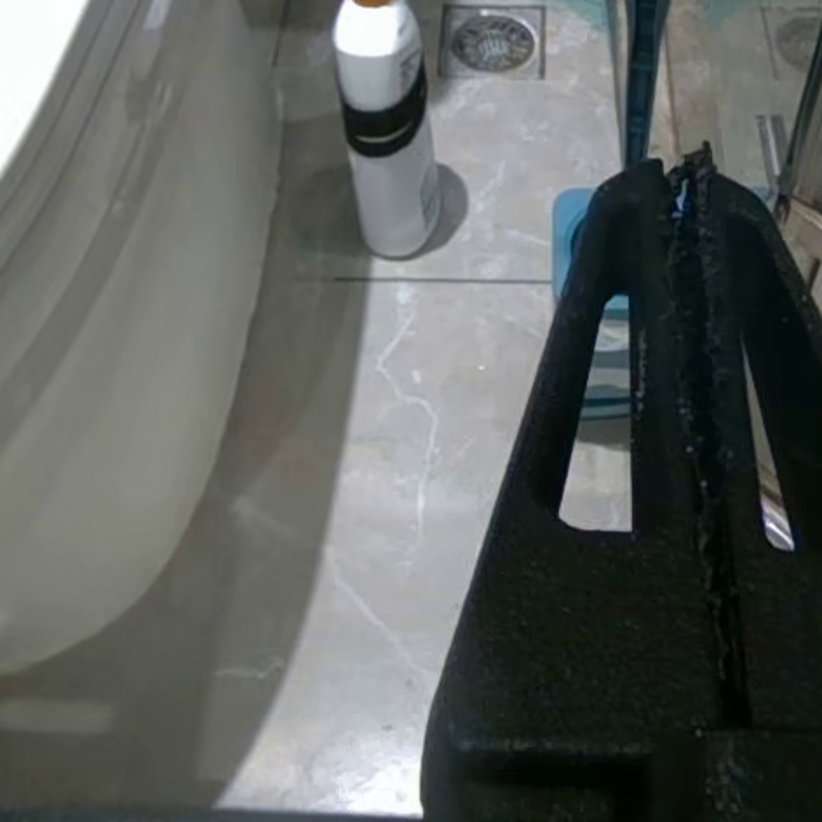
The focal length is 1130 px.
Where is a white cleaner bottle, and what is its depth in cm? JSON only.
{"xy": [377, 30], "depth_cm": 71.8}
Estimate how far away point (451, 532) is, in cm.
74.6
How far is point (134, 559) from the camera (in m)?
0.70
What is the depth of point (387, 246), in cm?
85.9
